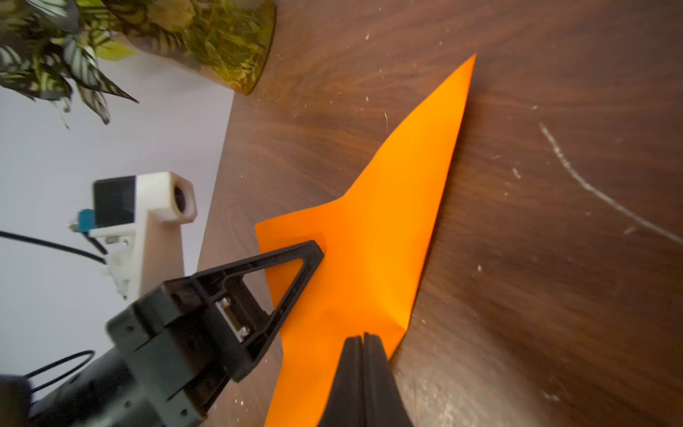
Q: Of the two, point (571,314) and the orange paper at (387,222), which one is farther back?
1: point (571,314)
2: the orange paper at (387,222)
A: 2
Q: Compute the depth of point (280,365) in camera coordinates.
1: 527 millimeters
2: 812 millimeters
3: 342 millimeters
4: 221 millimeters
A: 4
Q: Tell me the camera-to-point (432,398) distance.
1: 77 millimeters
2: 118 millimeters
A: 2
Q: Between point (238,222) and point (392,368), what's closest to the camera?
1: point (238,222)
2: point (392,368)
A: 2
